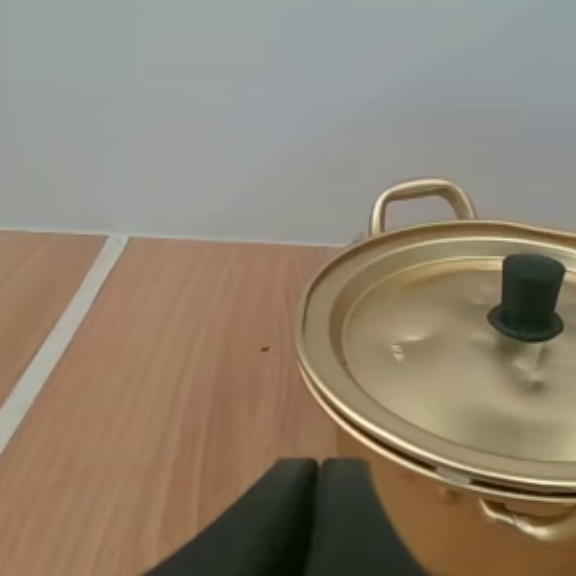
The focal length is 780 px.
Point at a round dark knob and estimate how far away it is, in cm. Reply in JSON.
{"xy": [525, 316], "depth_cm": 27.7}
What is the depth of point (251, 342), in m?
0.398
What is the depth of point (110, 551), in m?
0.279
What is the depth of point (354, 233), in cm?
49.0
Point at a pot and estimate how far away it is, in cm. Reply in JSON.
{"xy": [539, 390], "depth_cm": 25.6}
